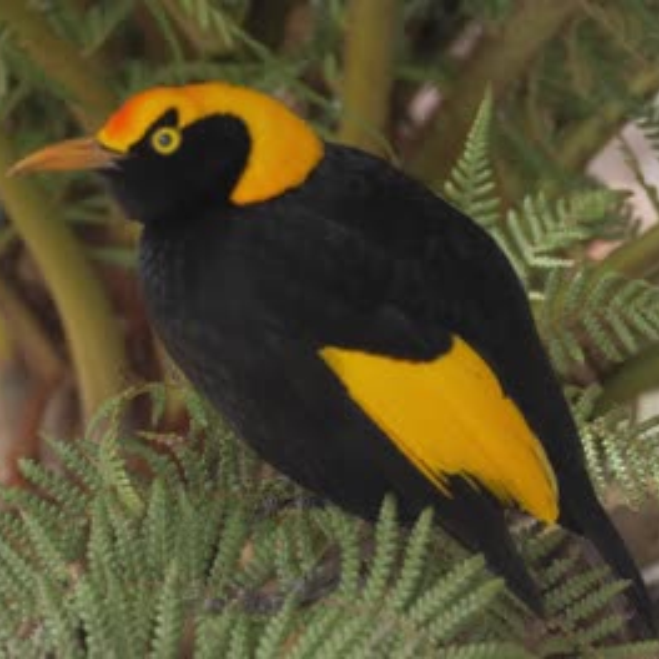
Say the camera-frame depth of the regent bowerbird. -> 0.763 m.
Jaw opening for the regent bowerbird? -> 0.094 m.
